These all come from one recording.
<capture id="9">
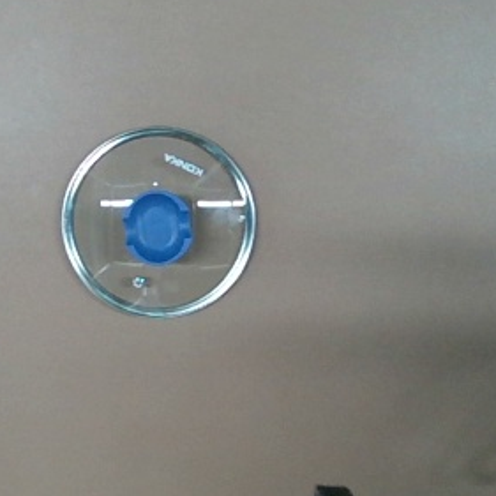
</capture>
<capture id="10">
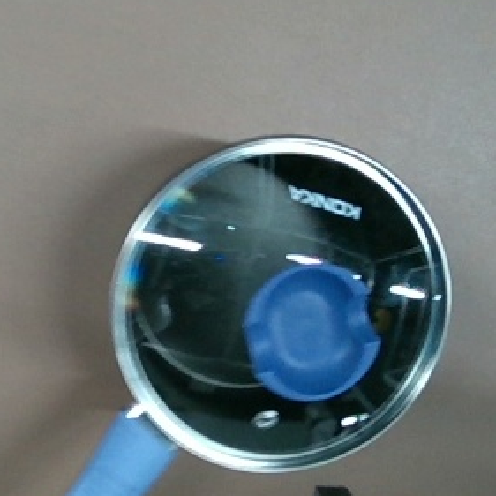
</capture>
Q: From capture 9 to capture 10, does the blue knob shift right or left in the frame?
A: right
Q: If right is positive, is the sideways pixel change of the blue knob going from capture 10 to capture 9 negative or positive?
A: negative
